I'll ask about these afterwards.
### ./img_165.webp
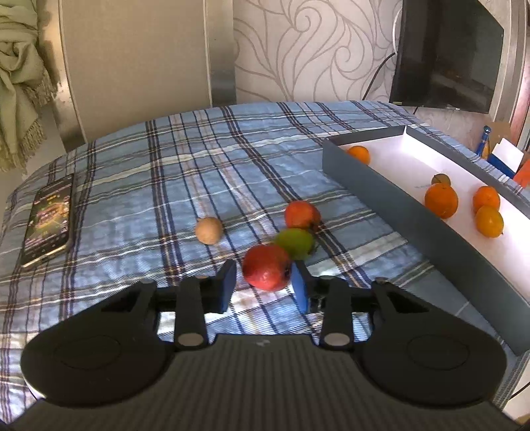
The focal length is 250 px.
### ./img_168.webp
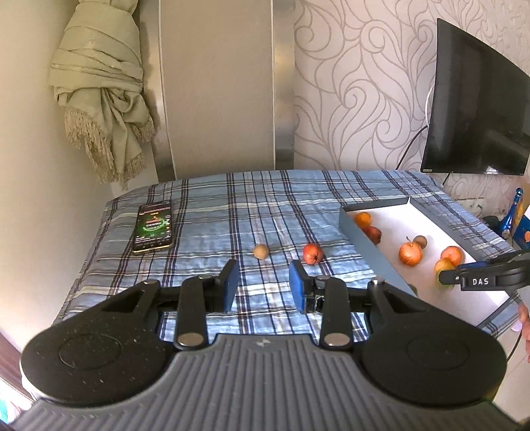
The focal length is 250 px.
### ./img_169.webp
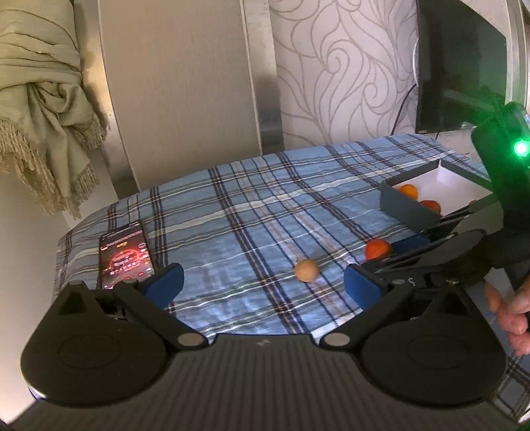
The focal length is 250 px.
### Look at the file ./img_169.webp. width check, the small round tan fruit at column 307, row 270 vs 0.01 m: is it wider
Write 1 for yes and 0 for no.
1

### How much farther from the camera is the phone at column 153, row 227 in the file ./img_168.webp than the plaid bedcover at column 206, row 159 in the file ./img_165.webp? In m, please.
0.124 m.

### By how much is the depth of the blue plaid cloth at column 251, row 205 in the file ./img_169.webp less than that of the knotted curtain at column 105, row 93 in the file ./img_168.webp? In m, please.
0.077 m.

